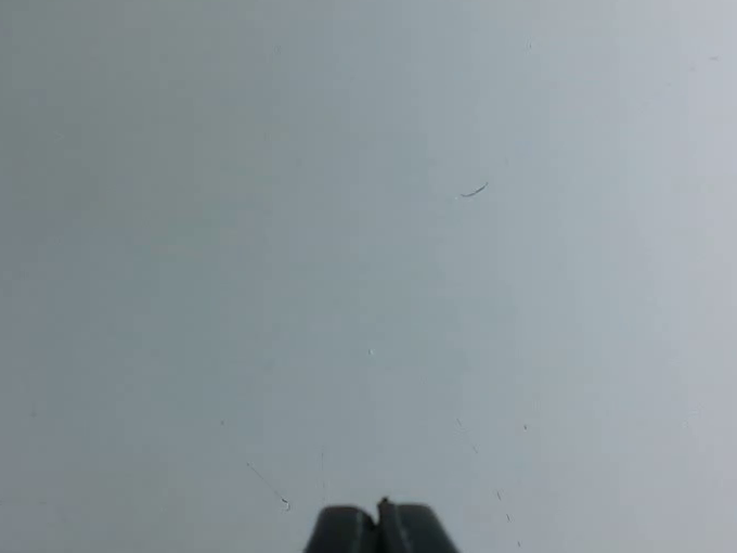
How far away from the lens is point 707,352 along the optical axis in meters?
0.552

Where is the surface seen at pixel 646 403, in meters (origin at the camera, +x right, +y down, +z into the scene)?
(0.156, 0.072, 0.555)

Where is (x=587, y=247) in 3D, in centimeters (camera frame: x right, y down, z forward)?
(12.1, -1.6, 54.9)

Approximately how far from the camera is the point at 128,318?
556mm

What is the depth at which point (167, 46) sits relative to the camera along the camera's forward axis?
0.545 m

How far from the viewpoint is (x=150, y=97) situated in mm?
547

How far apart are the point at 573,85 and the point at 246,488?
291 millimetres

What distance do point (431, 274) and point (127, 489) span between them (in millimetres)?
216

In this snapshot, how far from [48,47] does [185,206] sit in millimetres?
115

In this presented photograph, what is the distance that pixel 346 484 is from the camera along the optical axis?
56.2cm

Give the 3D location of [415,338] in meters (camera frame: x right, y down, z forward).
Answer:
(0.027, 0.035, 0.554)

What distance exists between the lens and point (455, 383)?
556mm

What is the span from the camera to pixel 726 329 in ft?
1.808

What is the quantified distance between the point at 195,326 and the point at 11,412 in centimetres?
11.9

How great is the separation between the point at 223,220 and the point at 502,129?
0.162 meters

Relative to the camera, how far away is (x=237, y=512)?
56.4 centimetres

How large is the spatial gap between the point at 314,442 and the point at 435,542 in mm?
467

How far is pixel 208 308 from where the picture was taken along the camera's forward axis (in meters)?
0.555
